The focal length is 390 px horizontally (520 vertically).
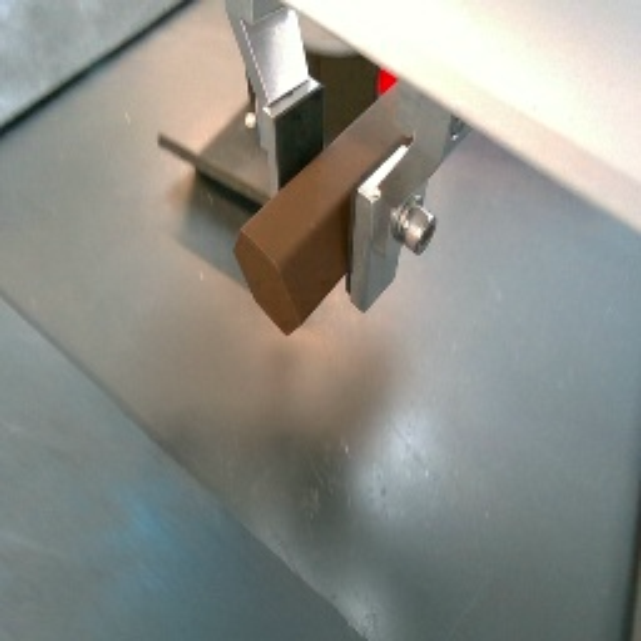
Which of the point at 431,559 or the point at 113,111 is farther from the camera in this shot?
the point at 113,111

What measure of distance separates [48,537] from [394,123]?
6.49 inches

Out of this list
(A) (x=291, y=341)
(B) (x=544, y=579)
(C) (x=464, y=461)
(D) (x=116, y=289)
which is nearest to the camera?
(B) (x=544, y=579)

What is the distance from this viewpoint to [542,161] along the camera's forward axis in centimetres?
6.0

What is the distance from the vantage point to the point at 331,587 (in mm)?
177

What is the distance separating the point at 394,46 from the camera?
0.07 meters

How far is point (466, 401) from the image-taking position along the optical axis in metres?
0.22

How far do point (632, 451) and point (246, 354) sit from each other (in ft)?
0.69

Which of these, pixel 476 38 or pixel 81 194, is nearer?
pixel 476 38

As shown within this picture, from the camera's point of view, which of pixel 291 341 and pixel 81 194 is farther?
pixel 81 194

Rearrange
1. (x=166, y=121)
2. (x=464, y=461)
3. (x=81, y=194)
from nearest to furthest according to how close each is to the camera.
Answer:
(x=464, y=461) → (x=81, y=194) → (x=166, y=121)

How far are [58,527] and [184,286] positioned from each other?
13.9cm

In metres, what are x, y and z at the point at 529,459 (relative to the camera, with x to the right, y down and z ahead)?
(0.112, 0.054, 0.200)

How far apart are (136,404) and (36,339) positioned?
0.07m

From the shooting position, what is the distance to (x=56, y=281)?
0.27 metres

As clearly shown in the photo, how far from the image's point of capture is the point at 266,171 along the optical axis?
0.30m

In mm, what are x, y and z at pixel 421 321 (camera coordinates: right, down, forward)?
(67, 1, 241)

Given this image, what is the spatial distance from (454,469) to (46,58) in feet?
1.42

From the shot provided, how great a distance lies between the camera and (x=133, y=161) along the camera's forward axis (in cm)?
32.2

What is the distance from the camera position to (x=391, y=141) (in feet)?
0.44

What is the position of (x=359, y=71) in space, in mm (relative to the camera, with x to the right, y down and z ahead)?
(32, -130, 271)

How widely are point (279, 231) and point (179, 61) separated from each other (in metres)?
0.35

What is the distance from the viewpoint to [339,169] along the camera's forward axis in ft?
0.42
